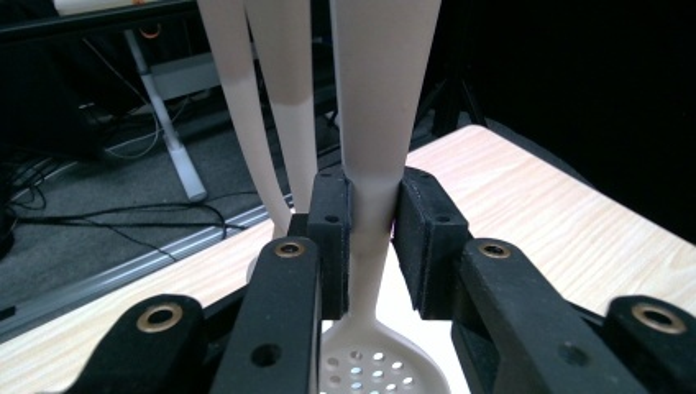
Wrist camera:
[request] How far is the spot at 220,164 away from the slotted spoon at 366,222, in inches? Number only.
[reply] 62.2
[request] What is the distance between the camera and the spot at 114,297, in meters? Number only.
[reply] 0.401
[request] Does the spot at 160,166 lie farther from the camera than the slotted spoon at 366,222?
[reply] Yes
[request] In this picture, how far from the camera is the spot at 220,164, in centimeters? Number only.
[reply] 157.5
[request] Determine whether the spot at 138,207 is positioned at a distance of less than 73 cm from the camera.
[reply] No
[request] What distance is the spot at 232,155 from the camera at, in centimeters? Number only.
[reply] 162.1
